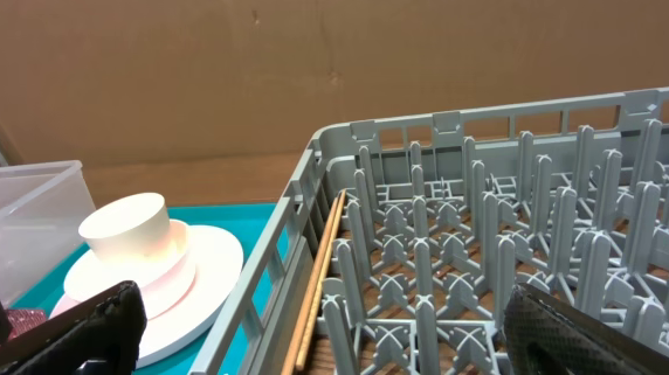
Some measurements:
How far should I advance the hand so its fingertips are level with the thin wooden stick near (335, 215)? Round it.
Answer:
29cm
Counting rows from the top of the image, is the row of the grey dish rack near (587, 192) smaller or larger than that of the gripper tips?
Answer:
Smaller
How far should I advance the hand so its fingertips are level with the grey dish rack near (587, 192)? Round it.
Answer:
27cm
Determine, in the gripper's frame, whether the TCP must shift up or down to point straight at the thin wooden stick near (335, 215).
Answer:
Down
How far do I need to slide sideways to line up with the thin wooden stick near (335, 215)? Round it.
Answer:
Right: 1cm
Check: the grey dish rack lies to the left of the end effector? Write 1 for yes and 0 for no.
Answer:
0
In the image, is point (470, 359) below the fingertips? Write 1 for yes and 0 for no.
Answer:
1
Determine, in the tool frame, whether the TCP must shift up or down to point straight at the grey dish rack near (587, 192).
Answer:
Down
